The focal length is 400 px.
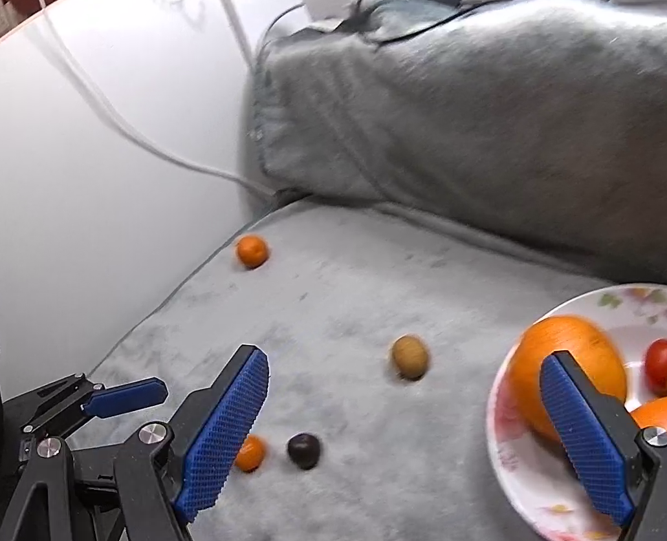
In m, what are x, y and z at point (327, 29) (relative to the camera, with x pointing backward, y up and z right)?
(-0.426, 0.294, -0.017)

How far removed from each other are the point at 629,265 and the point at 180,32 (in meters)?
0.527

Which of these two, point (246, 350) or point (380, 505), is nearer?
point (246, 350)

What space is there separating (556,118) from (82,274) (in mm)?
496

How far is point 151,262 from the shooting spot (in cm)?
46.8

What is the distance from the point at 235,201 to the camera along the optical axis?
52.7 centimetres

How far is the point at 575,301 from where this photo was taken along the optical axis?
0.739ft

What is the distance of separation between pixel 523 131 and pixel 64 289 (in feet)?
1.623

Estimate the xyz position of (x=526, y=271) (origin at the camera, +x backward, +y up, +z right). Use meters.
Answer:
(-0.299, -0.002, 0.157)

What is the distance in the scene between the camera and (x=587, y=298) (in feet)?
0.731

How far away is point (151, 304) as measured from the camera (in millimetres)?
478

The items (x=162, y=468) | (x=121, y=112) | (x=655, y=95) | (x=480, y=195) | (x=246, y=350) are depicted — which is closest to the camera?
(x=162, y=468)

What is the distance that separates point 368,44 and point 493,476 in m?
0.341

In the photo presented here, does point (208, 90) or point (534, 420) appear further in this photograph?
point (208, 90)

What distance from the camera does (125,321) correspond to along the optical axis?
0.457 meters

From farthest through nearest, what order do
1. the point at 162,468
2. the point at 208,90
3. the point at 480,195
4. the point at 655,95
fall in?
the point at 208,90
the point at 480,195
the point at 655,95
the point at 162,468

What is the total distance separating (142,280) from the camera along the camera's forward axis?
465 mm

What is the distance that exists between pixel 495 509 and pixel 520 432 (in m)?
0.048

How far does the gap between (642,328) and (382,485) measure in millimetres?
196

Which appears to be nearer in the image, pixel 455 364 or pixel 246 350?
pixel 246 350

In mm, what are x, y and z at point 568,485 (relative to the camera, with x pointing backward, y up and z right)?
(-164, -120, 120)

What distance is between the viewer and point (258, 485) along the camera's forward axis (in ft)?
0.818

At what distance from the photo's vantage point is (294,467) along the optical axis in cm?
25.2
